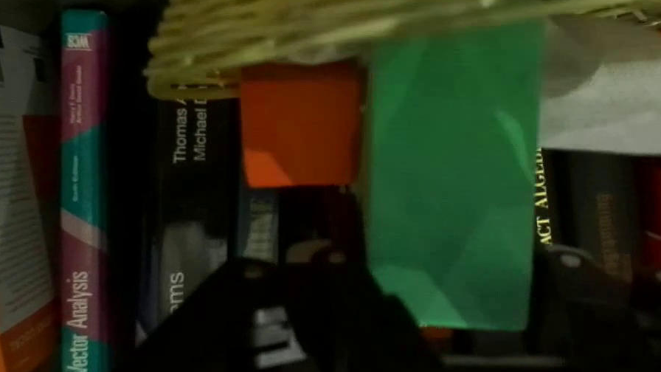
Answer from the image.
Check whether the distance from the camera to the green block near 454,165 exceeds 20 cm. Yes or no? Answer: No
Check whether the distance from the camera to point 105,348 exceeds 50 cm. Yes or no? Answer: No
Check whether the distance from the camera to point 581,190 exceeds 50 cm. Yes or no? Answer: No
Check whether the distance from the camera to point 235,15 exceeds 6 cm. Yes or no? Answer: Yes
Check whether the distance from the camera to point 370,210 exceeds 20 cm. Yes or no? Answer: No
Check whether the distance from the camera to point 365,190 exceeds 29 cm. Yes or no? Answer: No
